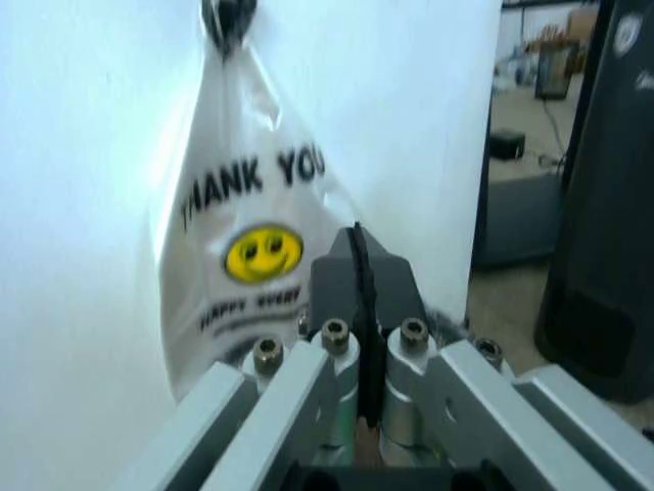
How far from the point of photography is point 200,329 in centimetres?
46.3

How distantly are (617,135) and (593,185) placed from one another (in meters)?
0.077

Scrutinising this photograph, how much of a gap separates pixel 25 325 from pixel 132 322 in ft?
0.343

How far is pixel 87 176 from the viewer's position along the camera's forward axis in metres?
0.357

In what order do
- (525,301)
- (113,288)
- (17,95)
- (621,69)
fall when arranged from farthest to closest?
(525,301) → (621,69) → (113,288) → (17,95)

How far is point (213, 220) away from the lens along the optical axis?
43.5 centimetres

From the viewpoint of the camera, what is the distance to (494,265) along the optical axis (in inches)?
42.05

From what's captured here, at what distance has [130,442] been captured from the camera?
1.534ft

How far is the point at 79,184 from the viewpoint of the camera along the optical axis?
355 mm

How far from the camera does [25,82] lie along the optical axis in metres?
0.312

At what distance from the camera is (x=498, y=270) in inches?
42.49

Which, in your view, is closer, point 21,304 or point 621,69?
point 21,304

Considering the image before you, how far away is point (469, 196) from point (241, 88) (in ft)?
1.701

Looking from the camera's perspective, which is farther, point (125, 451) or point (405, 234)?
point (405, 234)

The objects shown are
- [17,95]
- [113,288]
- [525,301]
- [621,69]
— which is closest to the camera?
[17,95]

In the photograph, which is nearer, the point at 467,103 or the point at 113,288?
the point at 113,288

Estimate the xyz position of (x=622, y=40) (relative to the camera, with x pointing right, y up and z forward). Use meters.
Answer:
(0.518, 0.273, 0.576)

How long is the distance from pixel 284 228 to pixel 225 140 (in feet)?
0.380

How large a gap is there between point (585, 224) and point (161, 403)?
0.813m

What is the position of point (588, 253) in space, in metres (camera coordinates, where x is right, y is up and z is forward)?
(0.537, -0.007, 0.674)

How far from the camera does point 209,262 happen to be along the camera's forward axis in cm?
44.7

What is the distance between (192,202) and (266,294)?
0.142m

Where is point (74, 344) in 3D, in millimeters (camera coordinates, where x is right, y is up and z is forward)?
(-305, -87, 395)
